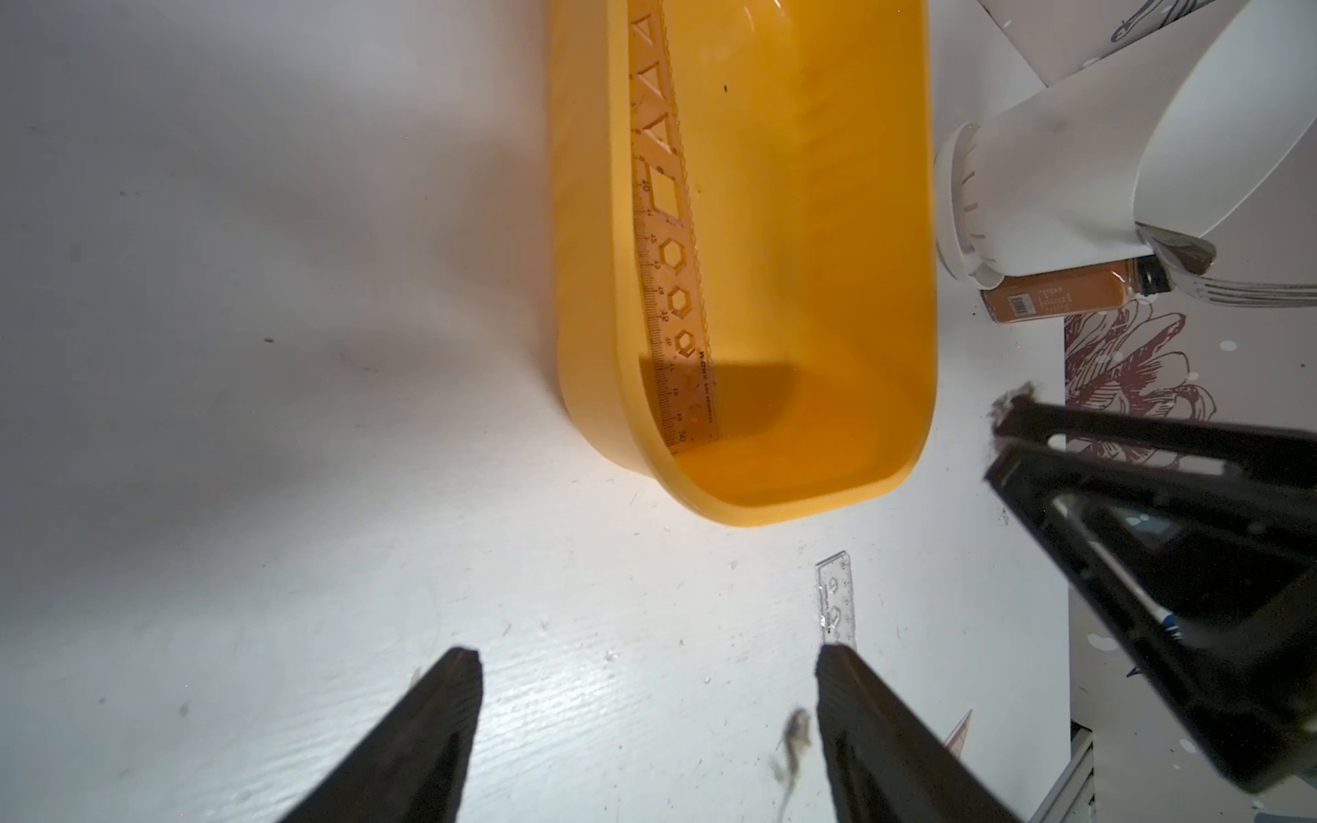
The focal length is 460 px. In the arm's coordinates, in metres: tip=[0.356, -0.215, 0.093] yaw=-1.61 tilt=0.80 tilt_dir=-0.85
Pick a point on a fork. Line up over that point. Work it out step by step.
Fork: pixel (1187, 255)
Going straight down, the gripper lands at: (511, 568)
Error right in the image ≈ 0.324 m
Error up in the image ≈ 0.132 m
Image right, in the arm's axes = (cos(yaw), sin(yaw)) = (cos(-1.61), sin(-1.61)) = (-0.039, -0.999)
Image up, in the arm's axes = (-sin(yaw), cos(yaw)) = (0.999, -0.039)
Move = error right * image right + error up * image up = 0.324 * (-0.039, -0.999) + 0.132 * (0.999, -0.039) = (0.119, -0.329) m
Goal = tip + move = (0.356, -0.215) + (0.119, -0.329) = (0.475, -0.544) m
Distance to move = sqrt(0.119^2 + (-0.329)^2) = 0.350 m
Lined up to begin with (within 0.02 m)? 0.350 >= 0.02, so no
